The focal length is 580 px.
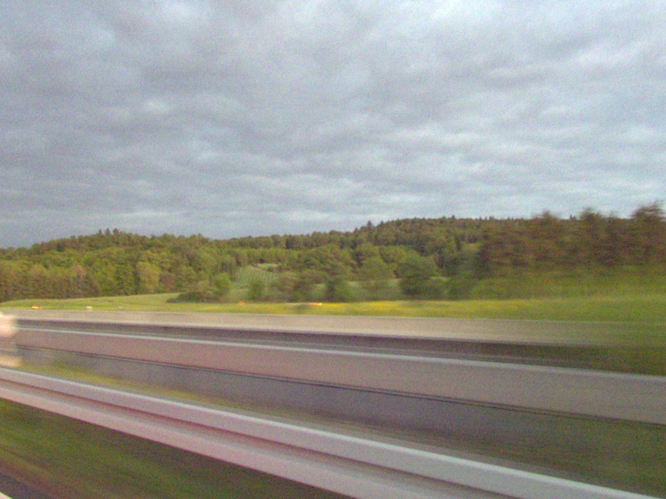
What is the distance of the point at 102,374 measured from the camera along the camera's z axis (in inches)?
483

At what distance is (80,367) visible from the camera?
10.8 meters

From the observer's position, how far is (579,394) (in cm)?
954

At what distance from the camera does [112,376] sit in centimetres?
1191

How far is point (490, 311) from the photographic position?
41.9 metres

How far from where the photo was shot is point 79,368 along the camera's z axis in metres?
10.8
